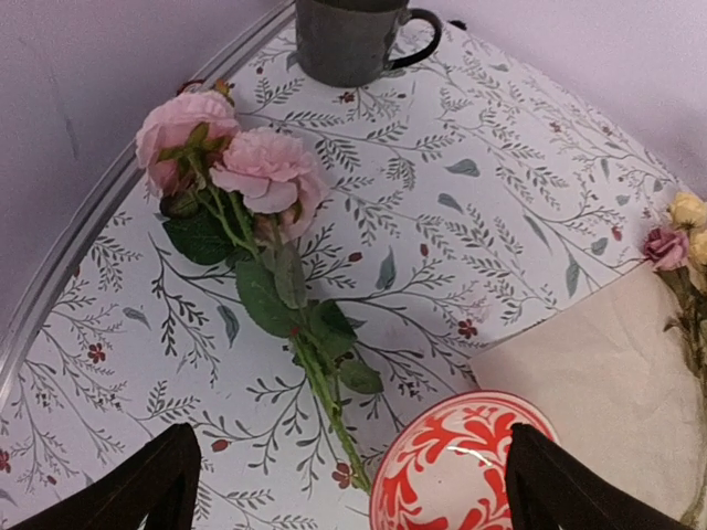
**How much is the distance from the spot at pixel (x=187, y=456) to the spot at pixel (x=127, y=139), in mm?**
~319 mm

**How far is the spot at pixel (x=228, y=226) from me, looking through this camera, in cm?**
~21.8 cm

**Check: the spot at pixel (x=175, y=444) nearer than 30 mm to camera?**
no

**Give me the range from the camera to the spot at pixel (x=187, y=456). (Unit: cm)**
~8.7 cm

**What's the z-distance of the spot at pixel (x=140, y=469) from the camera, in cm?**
~6.6 cm

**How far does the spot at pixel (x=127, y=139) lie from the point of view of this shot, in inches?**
~11.9 in

